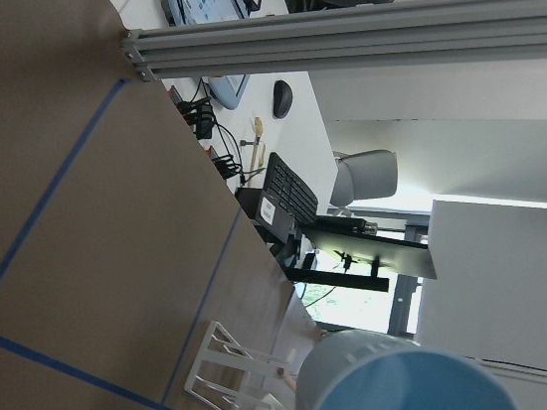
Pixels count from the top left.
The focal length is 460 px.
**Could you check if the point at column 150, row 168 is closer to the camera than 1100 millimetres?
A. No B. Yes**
B. Yes

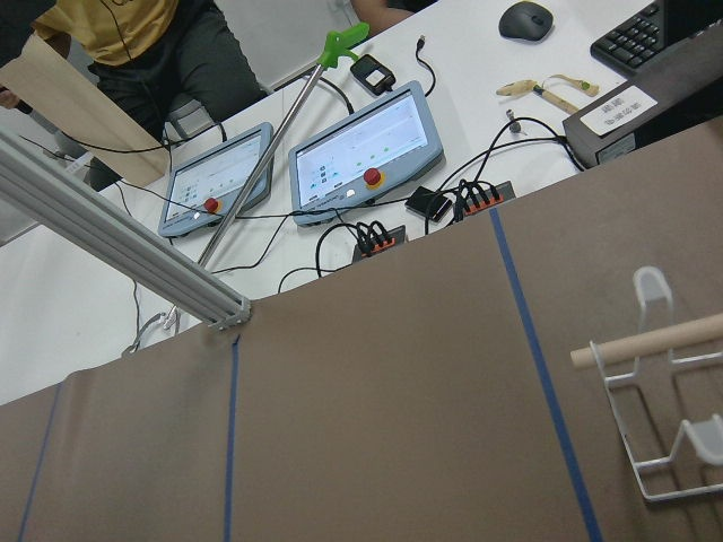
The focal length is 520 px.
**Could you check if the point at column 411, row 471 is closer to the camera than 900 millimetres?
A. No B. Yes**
B. Yes

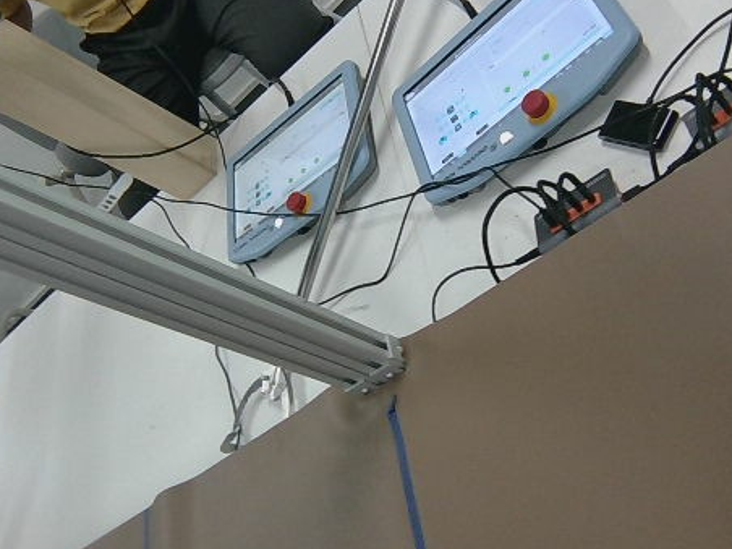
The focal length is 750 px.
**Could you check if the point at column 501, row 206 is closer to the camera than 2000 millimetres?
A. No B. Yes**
B. Yes

